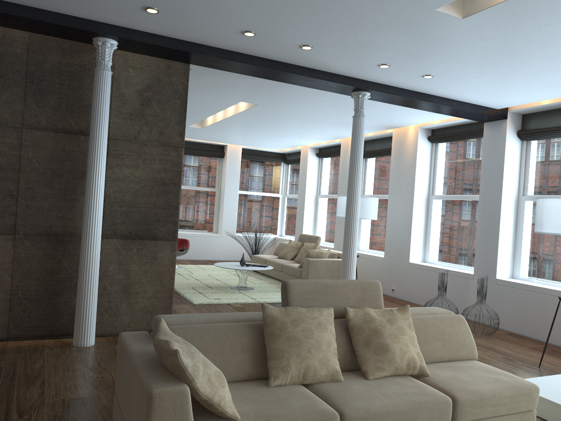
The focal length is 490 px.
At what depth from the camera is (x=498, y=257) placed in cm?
675

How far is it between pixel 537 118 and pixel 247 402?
19.6 ft

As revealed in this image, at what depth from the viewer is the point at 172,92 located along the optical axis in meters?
5.15

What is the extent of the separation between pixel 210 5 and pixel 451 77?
9.34ft

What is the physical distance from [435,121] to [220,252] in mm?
6649

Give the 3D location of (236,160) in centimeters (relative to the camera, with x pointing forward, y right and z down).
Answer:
(1268, -114, -131)

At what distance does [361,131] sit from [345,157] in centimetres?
451

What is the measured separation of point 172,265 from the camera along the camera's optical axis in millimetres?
5204

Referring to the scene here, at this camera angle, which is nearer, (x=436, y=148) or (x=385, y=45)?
(x=385, y=45)

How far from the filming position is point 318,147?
1184cm

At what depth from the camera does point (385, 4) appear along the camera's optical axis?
3.63 metres

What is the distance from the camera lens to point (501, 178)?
22.2 feet

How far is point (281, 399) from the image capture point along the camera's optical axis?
2606mm

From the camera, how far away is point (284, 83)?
6075mm

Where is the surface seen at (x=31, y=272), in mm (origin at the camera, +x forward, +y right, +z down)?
(4622, -2369, 592)

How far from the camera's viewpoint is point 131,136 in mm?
4983

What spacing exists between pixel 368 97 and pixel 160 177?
266 centimetres

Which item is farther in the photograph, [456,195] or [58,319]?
[456,195]

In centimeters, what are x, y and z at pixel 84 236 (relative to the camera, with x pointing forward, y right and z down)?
(456, -184, 24)

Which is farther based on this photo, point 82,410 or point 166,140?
point 166,140

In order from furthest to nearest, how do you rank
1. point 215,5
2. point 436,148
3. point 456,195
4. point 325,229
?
point 325,229, point 436,148, point 456,195, point 215,5

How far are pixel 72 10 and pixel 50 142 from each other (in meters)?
1.24

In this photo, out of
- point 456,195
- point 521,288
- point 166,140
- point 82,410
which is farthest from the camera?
point 456,195
